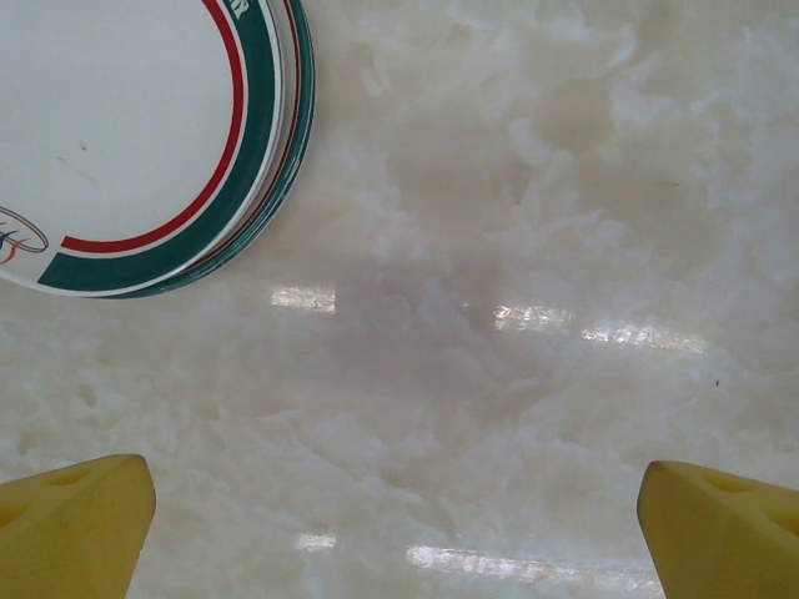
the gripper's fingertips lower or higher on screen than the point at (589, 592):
Higher.
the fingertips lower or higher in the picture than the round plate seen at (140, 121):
Lower.
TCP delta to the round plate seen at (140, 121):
Left 121 mm, up 48 mm and forward 174 mm.
